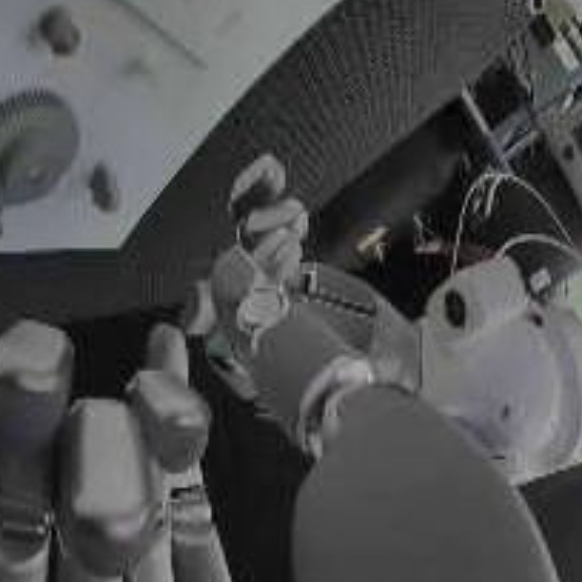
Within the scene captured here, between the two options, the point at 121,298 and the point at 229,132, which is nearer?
the point at 229,132

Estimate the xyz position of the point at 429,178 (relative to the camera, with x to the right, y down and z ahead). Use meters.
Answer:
(0.509, -0.348, 1.401)

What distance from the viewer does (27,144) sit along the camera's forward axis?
16.6 centimetres

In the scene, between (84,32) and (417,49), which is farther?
(417,49)

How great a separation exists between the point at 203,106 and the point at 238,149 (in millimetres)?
92

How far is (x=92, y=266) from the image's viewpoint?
35.1 centimetres

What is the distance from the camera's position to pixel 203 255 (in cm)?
53.8

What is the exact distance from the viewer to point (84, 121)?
20.6 cm

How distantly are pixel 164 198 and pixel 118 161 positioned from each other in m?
0.091

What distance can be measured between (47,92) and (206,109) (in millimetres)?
131

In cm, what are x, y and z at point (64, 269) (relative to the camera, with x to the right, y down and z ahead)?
(-20.3, -2.4, 31.5)

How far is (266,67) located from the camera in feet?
0.954

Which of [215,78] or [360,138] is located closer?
[215,78]

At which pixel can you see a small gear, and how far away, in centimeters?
[24, 152], 16.6 centimeters

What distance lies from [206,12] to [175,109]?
0.071 m

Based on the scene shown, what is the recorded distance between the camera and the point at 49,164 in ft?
0.604

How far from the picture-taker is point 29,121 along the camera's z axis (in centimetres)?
16.3

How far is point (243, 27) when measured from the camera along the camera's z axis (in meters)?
0.235
